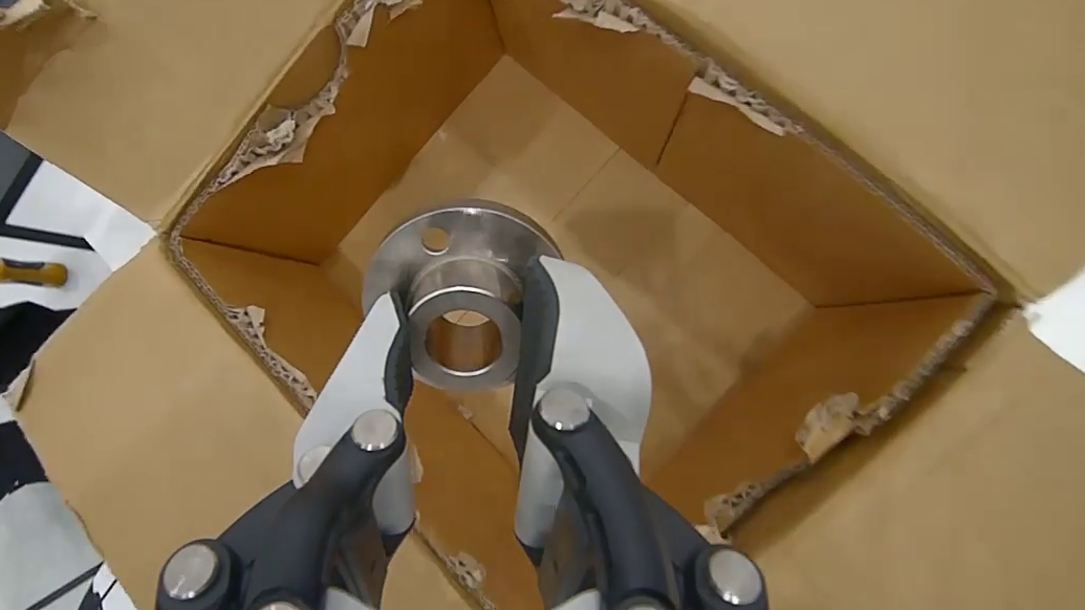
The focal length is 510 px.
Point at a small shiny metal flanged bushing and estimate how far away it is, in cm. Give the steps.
Pixel: (457, 261)
Edge pixels: (419, 377), (486, 202)
Size in pixels = sqrt((486 - 419)^2 + (377 - 202)^2) = 187 px
Real size ≈ 4.8 cm
Distance from the camera = focal length * real size / size in pixels = 510 * 4.8 / 187 = 13.1 cm
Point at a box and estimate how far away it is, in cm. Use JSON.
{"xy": [811, 53], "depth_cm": 18.8}
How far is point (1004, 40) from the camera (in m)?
0.163
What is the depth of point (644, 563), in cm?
6.7
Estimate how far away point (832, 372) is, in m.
0.239
